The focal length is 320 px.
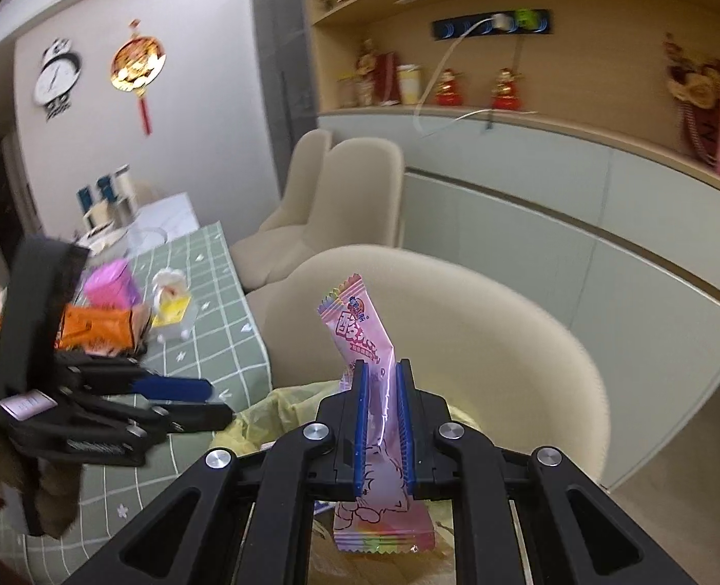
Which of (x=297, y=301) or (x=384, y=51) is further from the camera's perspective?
(x=384, y=51)

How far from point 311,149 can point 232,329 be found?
1.07 metres

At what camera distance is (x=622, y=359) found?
1.795ft

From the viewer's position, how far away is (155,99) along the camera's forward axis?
1.46 meters

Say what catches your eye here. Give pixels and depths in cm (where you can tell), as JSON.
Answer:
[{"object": "orange packet", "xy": [100, 331]}, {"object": "pink candy wrapper", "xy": [364, 336], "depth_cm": 12.8}, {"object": "pink box", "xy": [113, 284], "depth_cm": 38.6}]

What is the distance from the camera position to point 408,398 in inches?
3.81

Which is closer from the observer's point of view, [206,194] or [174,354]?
[174,354]

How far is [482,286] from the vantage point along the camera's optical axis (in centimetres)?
22.4

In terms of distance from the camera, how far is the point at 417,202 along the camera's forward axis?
993 millimetres

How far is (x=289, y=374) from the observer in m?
0.34

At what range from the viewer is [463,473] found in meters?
0.06

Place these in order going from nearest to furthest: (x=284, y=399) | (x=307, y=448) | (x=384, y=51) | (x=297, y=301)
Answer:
(x=307, y=448), (x=284, y=399), (x=297, y=301), (x=384, y=51)

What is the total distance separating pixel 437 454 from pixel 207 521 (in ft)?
0.19

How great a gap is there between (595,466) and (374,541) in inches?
6.51

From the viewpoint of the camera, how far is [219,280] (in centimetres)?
49.9

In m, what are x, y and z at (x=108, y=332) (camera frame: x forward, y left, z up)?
(0.309, 0.324, -0.051)

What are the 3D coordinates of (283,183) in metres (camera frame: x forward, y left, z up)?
(2.112, 0.547, 0.763)

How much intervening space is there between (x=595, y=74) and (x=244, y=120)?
206.4 centimetres
